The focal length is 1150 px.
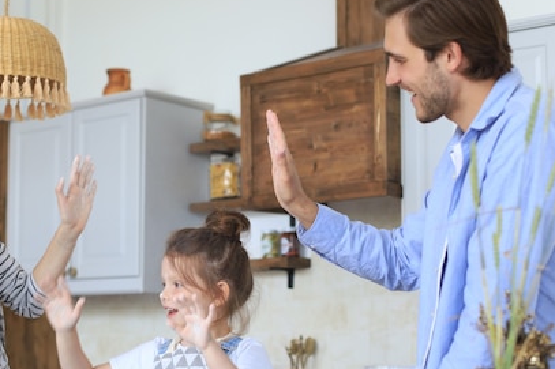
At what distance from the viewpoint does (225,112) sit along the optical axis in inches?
201

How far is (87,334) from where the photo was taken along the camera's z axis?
18.2 ft

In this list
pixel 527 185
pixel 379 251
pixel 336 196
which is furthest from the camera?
pixel 336 196

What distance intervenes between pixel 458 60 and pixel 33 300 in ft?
3.90

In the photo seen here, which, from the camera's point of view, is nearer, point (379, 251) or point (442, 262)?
point (442, 262)

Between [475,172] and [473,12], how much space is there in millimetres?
675

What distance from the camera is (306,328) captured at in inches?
187

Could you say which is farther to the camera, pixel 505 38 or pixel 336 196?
pixel 336 196

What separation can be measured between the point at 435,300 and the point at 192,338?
42 cm

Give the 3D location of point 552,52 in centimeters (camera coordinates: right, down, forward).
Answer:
(90, -43, 384)

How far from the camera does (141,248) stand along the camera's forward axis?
191 inches

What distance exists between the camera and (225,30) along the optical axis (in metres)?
5.18

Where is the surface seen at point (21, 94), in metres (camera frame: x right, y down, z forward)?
(-0.63, -0.22, 2.82)

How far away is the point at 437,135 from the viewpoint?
413 centimetres

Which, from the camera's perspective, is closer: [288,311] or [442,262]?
[442,262]

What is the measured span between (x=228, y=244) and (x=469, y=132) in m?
0.73

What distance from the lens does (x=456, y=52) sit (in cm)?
207

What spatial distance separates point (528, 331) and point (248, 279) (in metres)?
1.12

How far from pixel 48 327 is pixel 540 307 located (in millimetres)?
3900

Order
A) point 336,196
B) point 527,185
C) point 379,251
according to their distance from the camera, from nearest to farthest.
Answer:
point 527,185 < point 379,251 < point 336,196

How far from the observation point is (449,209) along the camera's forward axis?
198 cm

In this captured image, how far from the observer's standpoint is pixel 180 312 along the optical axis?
2268mm

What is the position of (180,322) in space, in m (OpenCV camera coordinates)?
(-0.19, 0.27, 2.25)
